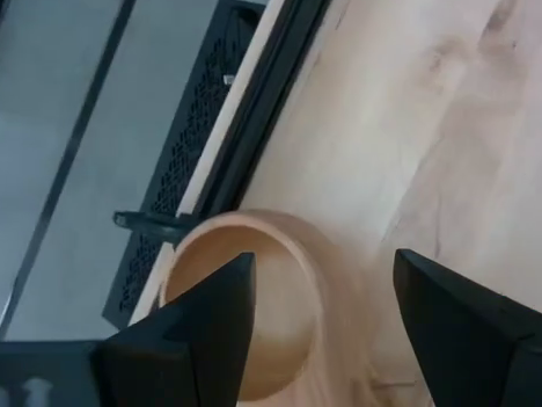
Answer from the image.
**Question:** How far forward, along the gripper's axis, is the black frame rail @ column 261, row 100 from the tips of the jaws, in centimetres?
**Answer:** 15.7 cm.

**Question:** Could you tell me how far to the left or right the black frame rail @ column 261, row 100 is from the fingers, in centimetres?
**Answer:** Left 2.9 cm.

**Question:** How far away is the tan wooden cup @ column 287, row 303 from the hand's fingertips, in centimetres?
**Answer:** 13.0 cm.

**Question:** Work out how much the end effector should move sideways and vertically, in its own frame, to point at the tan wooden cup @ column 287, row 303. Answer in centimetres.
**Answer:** Left 1.1 cm; down 8.2 cm.

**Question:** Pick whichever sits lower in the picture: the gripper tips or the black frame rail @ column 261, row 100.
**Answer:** The gripper tips.

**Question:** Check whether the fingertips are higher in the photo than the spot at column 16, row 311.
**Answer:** Yes.

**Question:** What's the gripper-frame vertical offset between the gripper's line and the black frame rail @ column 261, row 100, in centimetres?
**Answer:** Up 3.4 cm.

